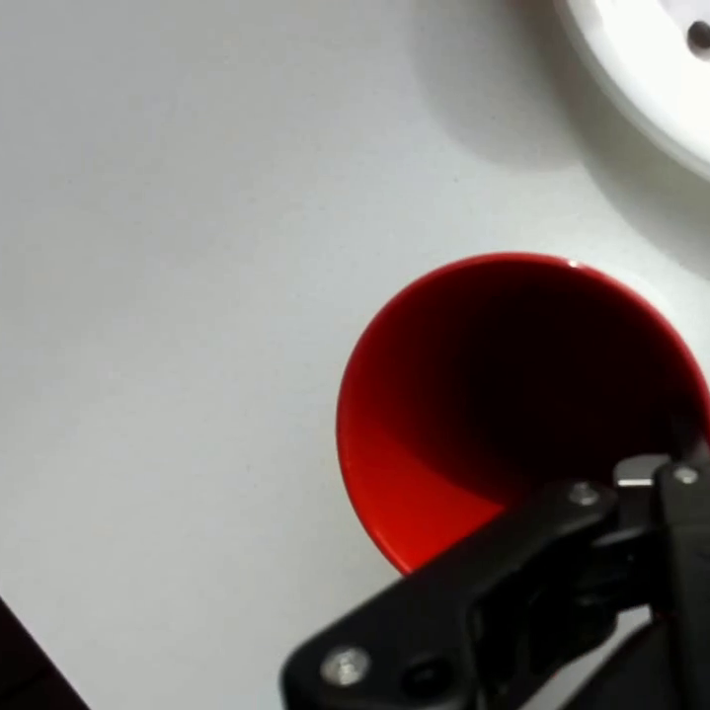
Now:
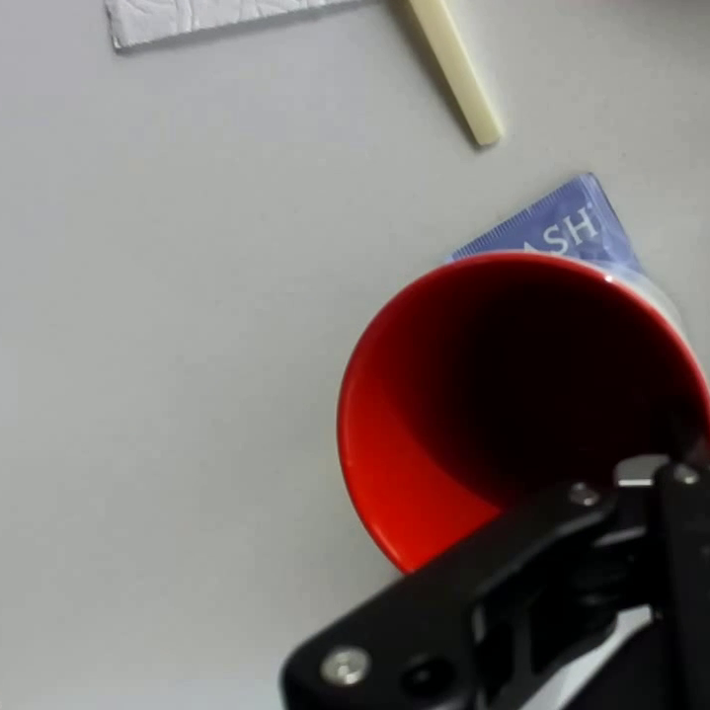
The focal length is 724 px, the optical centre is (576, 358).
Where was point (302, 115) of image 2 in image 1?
out of view
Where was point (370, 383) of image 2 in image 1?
moved
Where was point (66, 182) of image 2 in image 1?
out of view
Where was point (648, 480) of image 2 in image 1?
on the gripper
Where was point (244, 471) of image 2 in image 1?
[33, 111]
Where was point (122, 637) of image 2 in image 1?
out of view
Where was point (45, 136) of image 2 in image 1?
out of view
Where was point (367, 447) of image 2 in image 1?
moved
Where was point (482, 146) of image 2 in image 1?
out of view
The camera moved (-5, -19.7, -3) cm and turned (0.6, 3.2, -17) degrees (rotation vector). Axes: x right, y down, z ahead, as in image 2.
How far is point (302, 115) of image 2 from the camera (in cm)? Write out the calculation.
Same point in image 1: out of view, so can't triangulate
Depth by eye ≈ 27.2 cm
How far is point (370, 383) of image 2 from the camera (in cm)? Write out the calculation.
Same point in image 1: it moved, so can't triangulate
Depth by eye ≈ 17.7 cm
